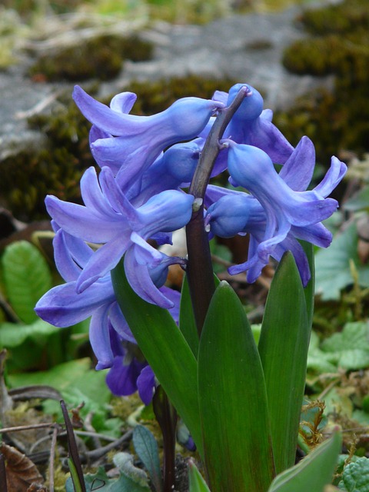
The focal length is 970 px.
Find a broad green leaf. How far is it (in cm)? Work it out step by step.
Position in the image: (284, 358)
Opposite edges: (280, 472), (286, 254)
Apparent size = √((286 − 280)² + (472 − 254)²) = 218 px
Physical size ≈ 6.4 cm
Distance from the camera = focal length × physical size ÷ apparent size = 970 × 6.4 ÷ 218 = 28.5 cm
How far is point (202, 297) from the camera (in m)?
0.29
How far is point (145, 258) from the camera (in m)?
0.26
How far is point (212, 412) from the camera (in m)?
0.28
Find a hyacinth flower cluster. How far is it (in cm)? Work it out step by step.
Position in the image: (169, 206)
Opposite edges: (40, 314), (280, 132)
Apparent size = √((280 − 40)² + (314 − 132)²) = 301 px
Physical size ≈ 8.7 cm
Distance from the camera = focal length × physical size ÷ apparent size = 970 × 8.7 ÷ 301 = 28.0 cm
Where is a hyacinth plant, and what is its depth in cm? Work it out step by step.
Position in the image: (205, 311)
Opposite edges: (131, 93), (248, 490)
Apparent size = √((248 − 131)² + (490 − 93)²) = 414 px
Physical size ≈ 12.0 cm
Distance from the camera = focal length × physical size ÷ apparent size = 970 × 12.0 ÷ 414 = 28.1 cm
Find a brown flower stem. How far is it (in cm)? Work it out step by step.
Position in the image: (197, 224)
Opposite edges: (197, 330), (244, 86)
Apparent size = √((244 − 197)² + (330 − 86)²) = 248 px
Physical size ≈ 7.2 cm
Distance from the camera = focal length × physical size ÷ apparent size = 970 × 7.2 ÷ 248 = 28.2 cm
